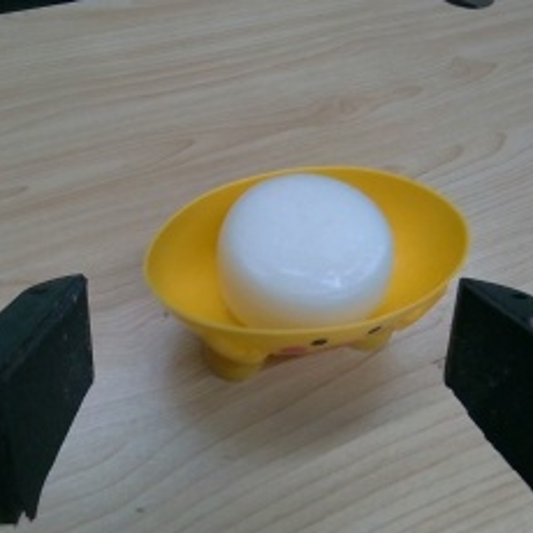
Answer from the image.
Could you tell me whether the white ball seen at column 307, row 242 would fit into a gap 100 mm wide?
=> Yes
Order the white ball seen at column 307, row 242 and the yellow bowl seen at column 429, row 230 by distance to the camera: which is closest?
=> The white ball
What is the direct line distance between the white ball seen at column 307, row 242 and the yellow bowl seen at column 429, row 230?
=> 6.4 cm
